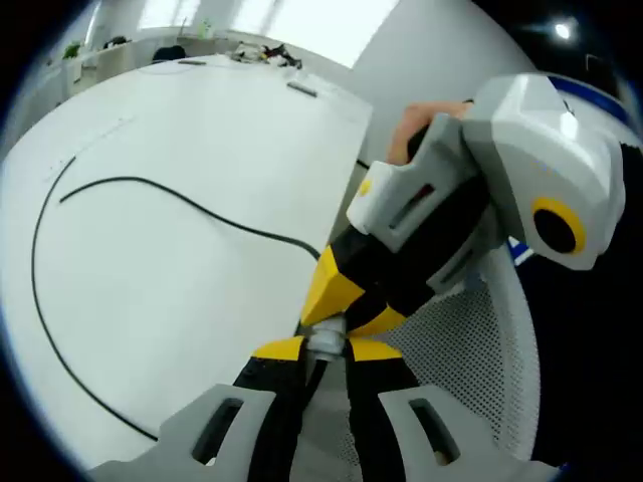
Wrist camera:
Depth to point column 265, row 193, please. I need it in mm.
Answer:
Somewhere near 354mm.
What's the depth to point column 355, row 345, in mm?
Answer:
97mm, roughly.
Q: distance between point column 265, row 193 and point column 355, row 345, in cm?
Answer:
Close to 31.5cm.
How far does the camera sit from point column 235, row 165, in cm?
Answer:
Close to 35.9cm.
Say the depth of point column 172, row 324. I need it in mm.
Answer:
Estimated at 175mm.
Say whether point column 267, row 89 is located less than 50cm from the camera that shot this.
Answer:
no
